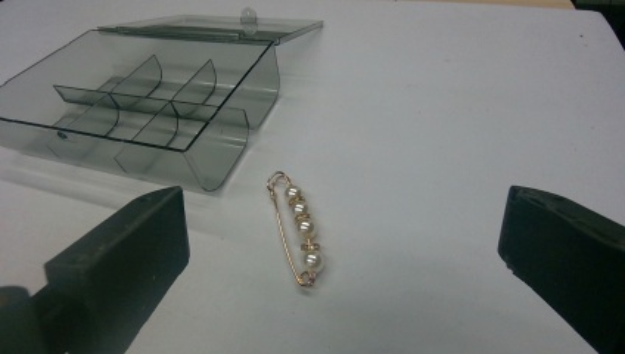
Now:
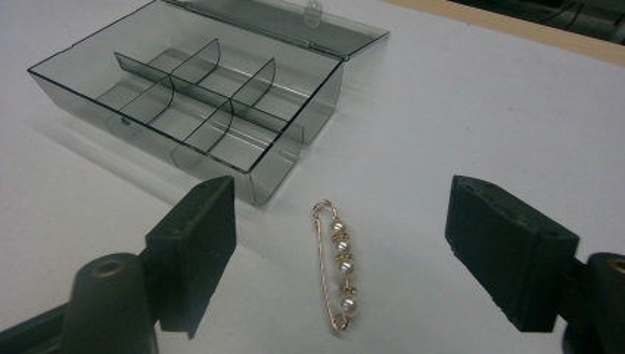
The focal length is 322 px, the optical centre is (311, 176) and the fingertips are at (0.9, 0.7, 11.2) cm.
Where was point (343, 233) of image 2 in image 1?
[298, 196]
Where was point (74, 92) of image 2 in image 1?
[7, 120]
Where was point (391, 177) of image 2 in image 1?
[341, 141]
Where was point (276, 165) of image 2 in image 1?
[224, 152]
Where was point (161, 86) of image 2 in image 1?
[104, 107]
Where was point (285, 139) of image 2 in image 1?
[227, 125]
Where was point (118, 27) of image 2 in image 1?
[53, 60]
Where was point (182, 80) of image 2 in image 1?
[122, 95]
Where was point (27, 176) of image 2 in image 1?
out of view
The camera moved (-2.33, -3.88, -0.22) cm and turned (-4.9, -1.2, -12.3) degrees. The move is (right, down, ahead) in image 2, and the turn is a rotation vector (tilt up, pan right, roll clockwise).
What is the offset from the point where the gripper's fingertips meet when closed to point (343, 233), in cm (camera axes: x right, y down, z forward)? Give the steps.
Same point in image 1: (298, 196)
Lens distortion: small
Without the rotation = (298, 196) rotated by (4.9, 1.2, 12.3) degrees = (304, 166)
Disparity in y = 166 - 233 = -67 px
Pixels from centre = 166 - 176 = -10 px
Depth = (focal length * move down - pixels from centre * move ahead) / disparity = (322 * (-3.88) - (-10) * (-0.22)) / (-67) = (-1249.36 - 2.2) / (-67) = -1251.56 / (-67) = 18.7 cm
Right of the camera = (x - centre x) * depth / focal length = (343 - 311) * 18.7 / 322 = 1.9 cm
Down from the camera = (y - centre y) * depth / focal length = (233 - 176) * 18.7 / 322 = 3.3 cm
From the fingertips = (right, down, depth) - fingertips = (1.9, 3.3, 18.7) - (0.9, 0.7, 11.2) = (1.0, 2.6, 7.5) cm
Would the fingertips close on that exact spot? no
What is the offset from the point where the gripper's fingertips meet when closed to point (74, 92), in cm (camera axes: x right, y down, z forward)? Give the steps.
Same point in image 1: (7, 120)
Lens distortion: small
Without the rotation = (7, 120) rotated by (4.9, 1.2, 12.3) degrees = (33, 29)
Disparity in y = 29 - 92 = -63 px
Pixels from centre = 29 - 176 = -147 px
Depth = (focal length * move down - pixels from centre * move ahead) / disparity = (322 * (-3.88) - (-147) * (-0.22)) / (-63) = (-1249.36 - 32.34) / (-63) = -1281.7 / (-63) = 20.3 cm
Right of the camera: about -15.2 cm
Down from the camera: about -5.4 cm
From the fingertips = (right, down, depth) - fingertips = (-15.2, -5.4, 20.3) - (0.9, 0.7, 11.2) = (-16.1, -6.1, 9.1) cm
Would the fingertips close on that exact spot? no
